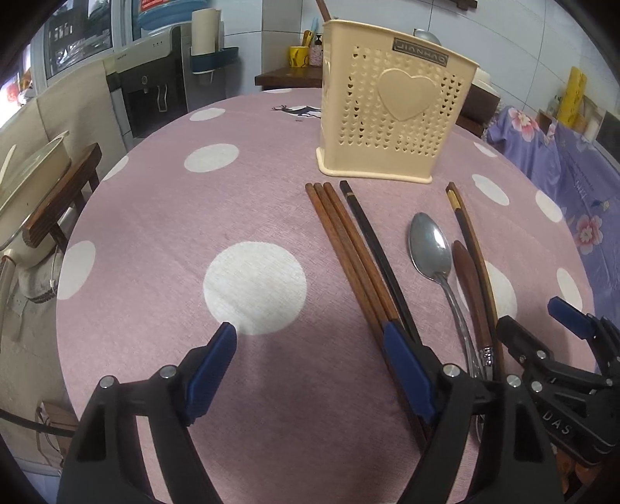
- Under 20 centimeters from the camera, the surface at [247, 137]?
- no
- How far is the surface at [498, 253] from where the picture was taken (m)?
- 0.186 meters
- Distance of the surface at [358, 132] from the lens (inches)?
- 7.7 inches
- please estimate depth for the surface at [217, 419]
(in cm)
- 10.0 centimeters
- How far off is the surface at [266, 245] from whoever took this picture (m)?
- 0.172 meters
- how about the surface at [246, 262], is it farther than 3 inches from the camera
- yes
